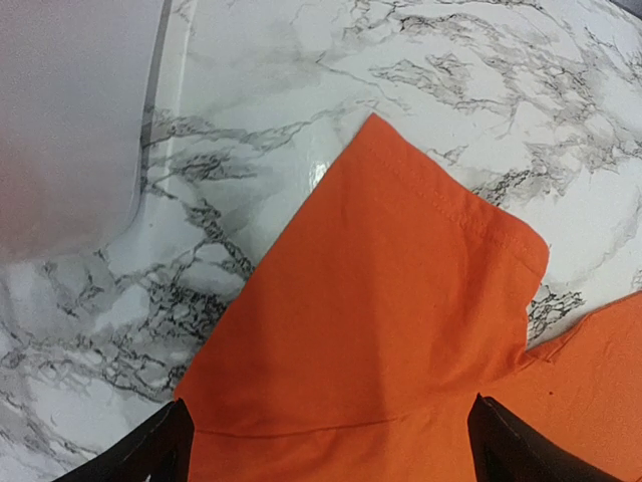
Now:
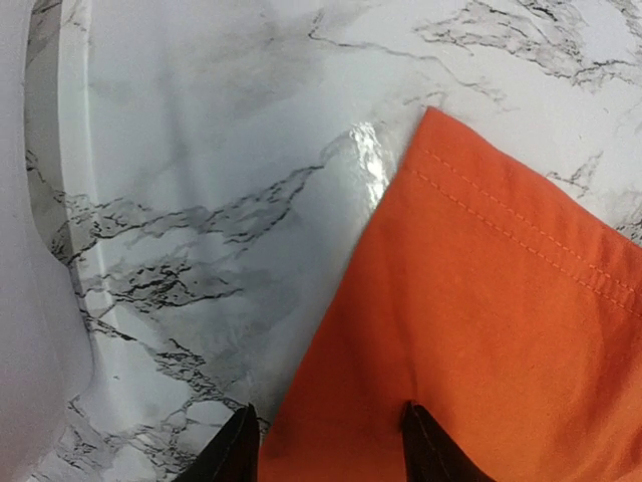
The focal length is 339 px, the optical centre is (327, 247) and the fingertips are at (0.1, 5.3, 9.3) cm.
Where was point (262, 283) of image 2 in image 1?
[268, 173]
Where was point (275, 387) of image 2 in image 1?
[261, 236]
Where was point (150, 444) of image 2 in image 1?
[156, 281]
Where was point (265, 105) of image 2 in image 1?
[287, 89]
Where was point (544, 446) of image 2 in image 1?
[434, 333]
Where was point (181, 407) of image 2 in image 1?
[192, 248]
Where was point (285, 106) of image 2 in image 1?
[297, 92]
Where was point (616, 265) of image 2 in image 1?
[474, 211]
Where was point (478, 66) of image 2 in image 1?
[398, 92]
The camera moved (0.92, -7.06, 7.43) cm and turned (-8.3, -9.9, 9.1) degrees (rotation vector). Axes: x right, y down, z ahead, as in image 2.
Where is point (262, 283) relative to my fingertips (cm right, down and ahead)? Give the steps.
Same point in image 1: (268, 173)
Lens distortion: small
With the camera's turn undone = (268, 173) rotated by (8.3, 9.9, -9.1) degrees = (311, 127)
Disparity in y = 127 − 283 = -156 px
Pixels from centre = 127 − 247 = -120 px
Depth = (focal length × move down − pixels from centre × move ahead) ÷ disparity = (339 × (-7.06) − (-120) × 7.43) ÷ (-156) = (-2393.34 − (-891.6)) ÷ (-156) = -1501.74 ÷ (-156) = 9.6 cm
Right of the camera = (x − centre x) × depth ÷ focal length = (262 − 327) × 9.6 ÷ 339 = -1.8 cm
Down from the camera = (y − centre y) × depth ÷ focal length = (283 − 247) × 9.6 ÷ 339 = 1.0 cm
Offset = (right, down, depth) − fingertips = (-1.8, 1.0, 9.6) − (0.1, 5.3, 9.3) = (-1.9, -4.3, 0.3) cm
Between the fingers? no
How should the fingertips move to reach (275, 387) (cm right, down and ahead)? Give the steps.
Same point in image 1: (261, 236)
Lens distortion: small
With the camera's turn undone = (261, 236) rotated by (8.3, 9.9, -9.1) degrees = (315, 193)
Disparity in y = 193 − 387 = -194 px
Pixels from centre = 193 − 247 = -54 px
Depth = (focal length × move down − pixels from centre × move ahead) ÷ disparity = (339 × (-7.06) − (-54) × 7.43) ÷ (-194) = (-2393.34 − (-401.22)) ÷ (-194) = -1992.12 ÷ (-194) = 10.3 cm
Right of the camera ≈ -1.7 cm
Down from the camera ≈ 4.5 cm
Offset = (right, down, depth) − fingertips = (-1.7, 4.5, 10.3) − (0.1, 5.3, 9.3) = (-1.8, -0.8, 1.0) cm
Between the fingers? maybe
